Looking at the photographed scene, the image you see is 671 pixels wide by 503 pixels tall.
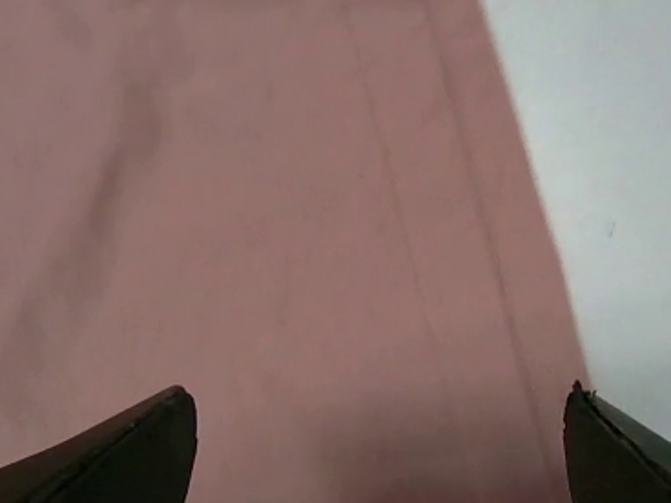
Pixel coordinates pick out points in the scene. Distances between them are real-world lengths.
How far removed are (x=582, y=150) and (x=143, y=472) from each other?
17.5cm

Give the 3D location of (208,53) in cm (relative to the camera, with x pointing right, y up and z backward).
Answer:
(-4.1, 6.5, -25.0)

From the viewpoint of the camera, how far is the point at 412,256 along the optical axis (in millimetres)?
236

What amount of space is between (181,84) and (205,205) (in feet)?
0.134

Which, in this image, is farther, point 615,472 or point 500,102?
point 500,102

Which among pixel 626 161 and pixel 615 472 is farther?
pixel 626 161

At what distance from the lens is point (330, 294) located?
238 mm

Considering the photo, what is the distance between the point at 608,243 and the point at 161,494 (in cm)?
16.4

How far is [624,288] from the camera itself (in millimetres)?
227

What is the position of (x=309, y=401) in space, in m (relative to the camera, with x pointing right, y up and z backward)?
(-0.009, -0.050, -0.236)

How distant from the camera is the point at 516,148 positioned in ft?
0.770

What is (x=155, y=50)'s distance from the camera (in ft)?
0.826

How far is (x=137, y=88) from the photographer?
0.251 m

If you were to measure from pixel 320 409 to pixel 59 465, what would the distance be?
14.0 centimetres

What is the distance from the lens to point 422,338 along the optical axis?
0.233m

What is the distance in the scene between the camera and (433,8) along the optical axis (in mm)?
242

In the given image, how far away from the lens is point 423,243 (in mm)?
235

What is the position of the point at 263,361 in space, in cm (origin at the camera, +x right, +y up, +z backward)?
(-2.4, -3.7, -23.9)

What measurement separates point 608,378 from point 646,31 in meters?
0.115

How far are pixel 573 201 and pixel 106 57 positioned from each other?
0.162 metres
